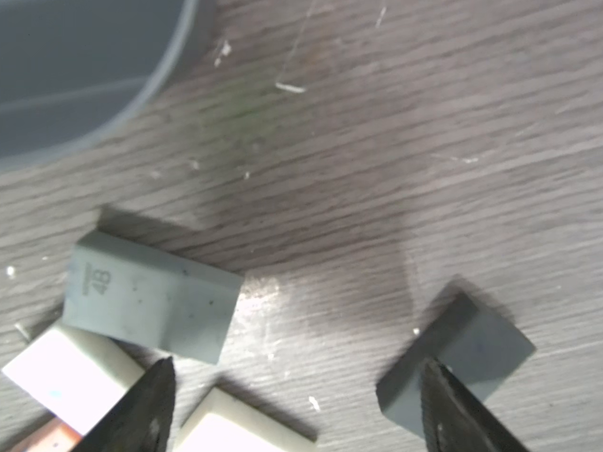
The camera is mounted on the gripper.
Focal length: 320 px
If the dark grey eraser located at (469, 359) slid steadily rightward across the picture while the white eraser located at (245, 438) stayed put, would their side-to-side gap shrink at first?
No
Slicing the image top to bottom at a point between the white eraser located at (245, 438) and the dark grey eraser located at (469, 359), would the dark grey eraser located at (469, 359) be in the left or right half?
Right
